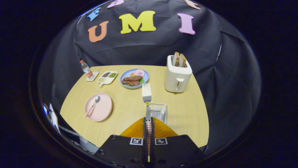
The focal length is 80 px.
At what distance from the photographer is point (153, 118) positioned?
0.421ft

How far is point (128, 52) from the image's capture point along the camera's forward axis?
0.696 metres

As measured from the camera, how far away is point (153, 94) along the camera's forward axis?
0.430 metres

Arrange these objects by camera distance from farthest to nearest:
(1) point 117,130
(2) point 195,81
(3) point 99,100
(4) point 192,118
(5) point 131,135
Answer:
(2) point 195,81 > (3) point 99,100 > (4) point 192,118 > (1) point 117,130 > (5) point 131,135

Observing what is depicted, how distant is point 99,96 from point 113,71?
29.6 cm

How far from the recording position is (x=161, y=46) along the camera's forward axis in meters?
0.622

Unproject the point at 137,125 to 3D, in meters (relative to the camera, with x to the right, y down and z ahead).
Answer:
(-0.023, 0.074, 0.105)

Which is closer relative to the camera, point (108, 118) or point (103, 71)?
point (108, 118)

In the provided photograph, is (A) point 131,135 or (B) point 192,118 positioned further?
(B) point 192,118

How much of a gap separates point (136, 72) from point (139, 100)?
0.868 ft

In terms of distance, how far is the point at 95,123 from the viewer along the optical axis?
0.277m

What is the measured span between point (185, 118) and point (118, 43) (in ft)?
2.966

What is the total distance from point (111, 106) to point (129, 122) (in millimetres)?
133

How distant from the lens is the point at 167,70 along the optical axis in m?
0.373

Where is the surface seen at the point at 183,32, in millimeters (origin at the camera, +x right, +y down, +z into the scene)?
(295, -557, 469)

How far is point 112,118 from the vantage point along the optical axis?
1.054 ft

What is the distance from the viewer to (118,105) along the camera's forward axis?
0.379 metres
